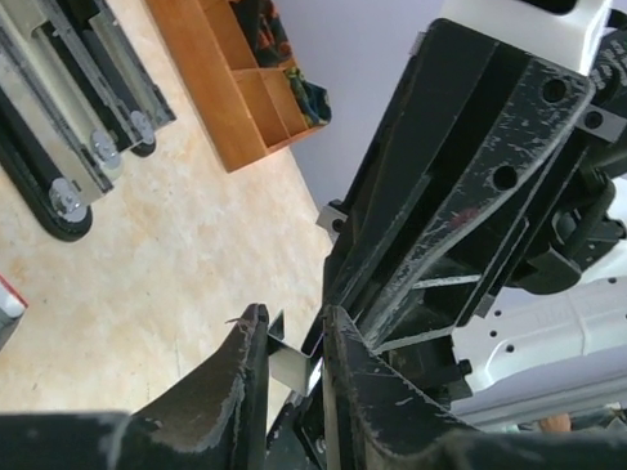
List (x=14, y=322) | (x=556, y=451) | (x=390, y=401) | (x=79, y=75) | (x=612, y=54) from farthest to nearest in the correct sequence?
(x=79, y=75), (x=14, y=322), (x=612, y=54), (x=390, y=401), (x=556, y=451)

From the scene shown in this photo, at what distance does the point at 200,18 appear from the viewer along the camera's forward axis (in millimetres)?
533

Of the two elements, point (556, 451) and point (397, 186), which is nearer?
point (556, 451)

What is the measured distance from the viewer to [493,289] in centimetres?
22.5

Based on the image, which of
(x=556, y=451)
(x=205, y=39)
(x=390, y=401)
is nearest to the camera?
(x=556, y=451)

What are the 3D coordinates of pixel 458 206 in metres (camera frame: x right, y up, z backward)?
(0.045, 0.009, -0.176)

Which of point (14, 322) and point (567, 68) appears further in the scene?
point (14, 322)

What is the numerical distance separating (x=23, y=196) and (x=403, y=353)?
1.174 ft

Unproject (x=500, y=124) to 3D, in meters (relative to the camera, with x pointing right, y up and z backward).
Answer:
(0.061, 0.036, -0.183)

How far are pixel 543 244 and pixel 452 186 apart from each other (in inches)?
6.04

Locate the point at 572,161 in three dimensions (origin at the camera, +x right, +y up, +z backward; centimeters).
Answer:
(9.5, 2.7, -20.7)

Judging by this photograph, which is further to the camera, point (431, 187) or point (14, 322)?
point (14, 322)

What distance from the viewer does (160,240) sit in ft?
1.39

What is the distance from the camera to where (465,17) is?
0.659 ft

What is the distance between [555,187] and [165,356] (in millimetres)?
277

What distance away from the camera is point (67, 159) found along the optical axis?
0.32m

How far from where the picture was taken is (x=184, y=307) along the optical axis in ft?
1.39

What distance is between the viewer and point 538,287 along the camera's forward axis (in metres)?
0.33

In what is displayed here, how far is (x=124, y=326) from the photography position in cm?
35.3

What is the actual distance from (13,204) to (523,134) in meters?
0.27

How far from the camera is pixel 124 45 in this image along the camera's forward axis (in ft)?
1.36

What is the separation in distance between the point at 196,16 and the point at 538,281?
39.7 centimetres

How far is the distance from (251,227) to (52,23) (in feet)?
0.92
